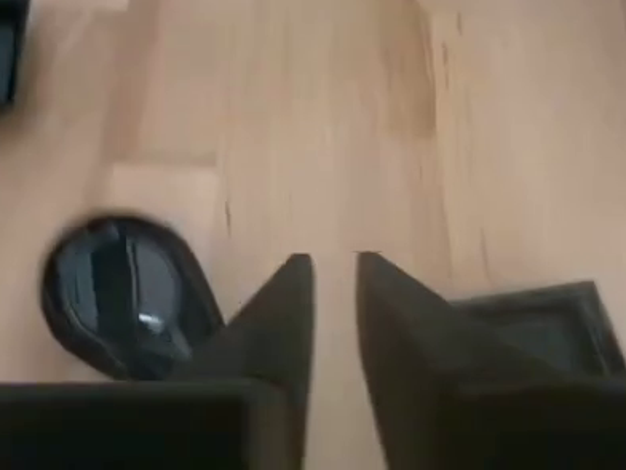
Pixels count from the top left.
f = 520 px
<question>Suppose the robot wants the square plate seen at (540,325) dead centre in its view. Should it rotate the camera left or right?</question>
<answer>right</answer>
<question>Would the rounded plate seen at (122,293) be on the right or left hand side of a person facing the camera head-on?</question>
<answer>right</answer>
